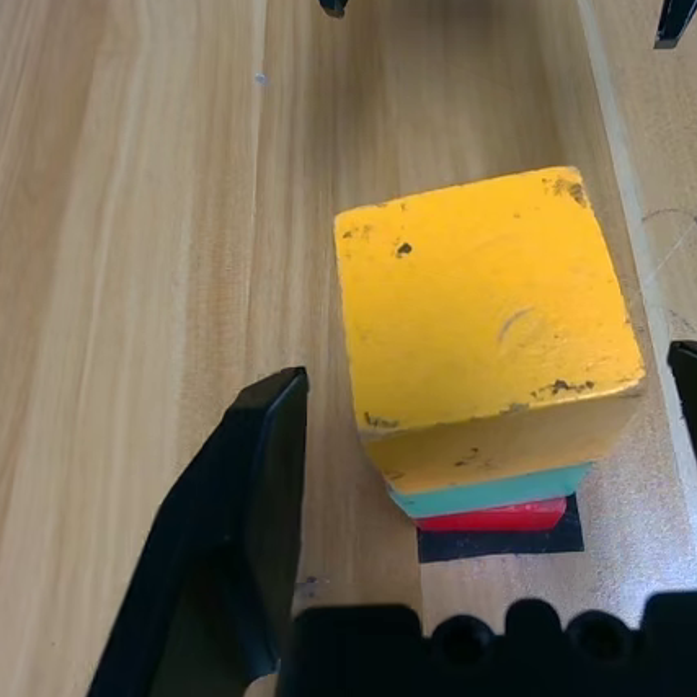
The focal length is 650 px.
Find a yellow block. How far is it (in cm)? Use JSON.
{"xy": [497, 364], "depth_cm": 9.7}
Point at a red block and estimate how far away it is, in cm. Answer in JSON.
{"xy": [526, 518], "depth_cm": 17.0}
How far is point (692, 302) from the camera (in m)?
0.215
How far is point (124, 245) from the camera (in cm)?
24.7
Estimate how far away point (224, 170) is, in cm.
25.6
